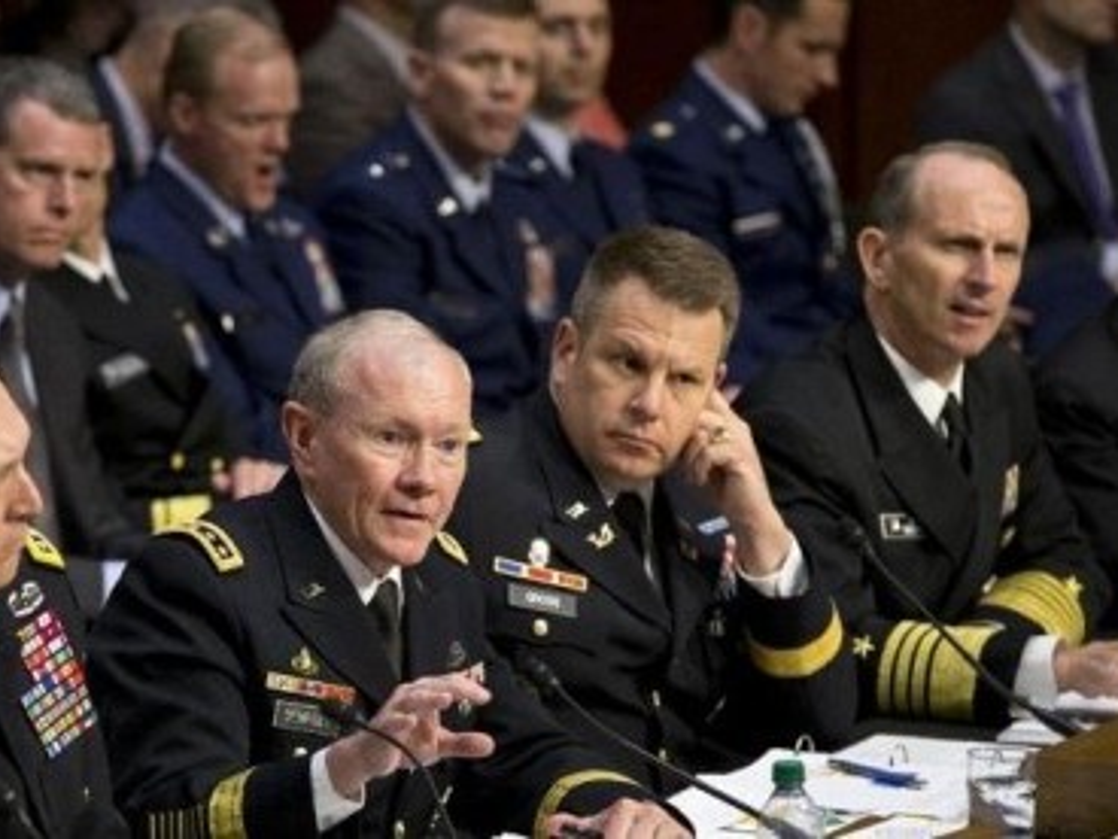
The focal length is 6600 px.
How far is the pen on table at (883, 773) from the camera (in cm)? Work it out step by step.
Edge pixels: (829, 764), (925, 782)
Actual span ≈ 12.1 cm
Apparent span = √((925 - 829)² + (782 - 764)²) = 98 px
Depth = focal length · actual span / apparent span = 6600 · 12.1 / 98 = 814.9 cm
